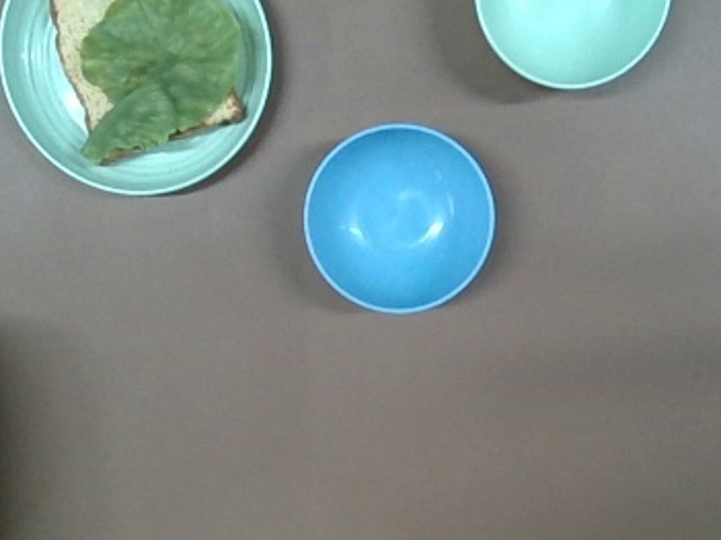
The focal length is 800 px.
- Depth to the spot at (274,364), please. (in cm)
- Close to 64.2 centimetres.
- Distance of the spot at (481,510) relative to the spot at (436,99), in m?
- It comes to 0.335 metres.
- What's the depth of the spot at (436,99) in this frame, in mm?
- About 615 millimetres from the camera.
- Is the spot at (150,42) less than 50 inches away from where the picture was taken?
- yep
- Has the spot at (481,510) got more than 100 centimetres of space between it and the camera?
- nope
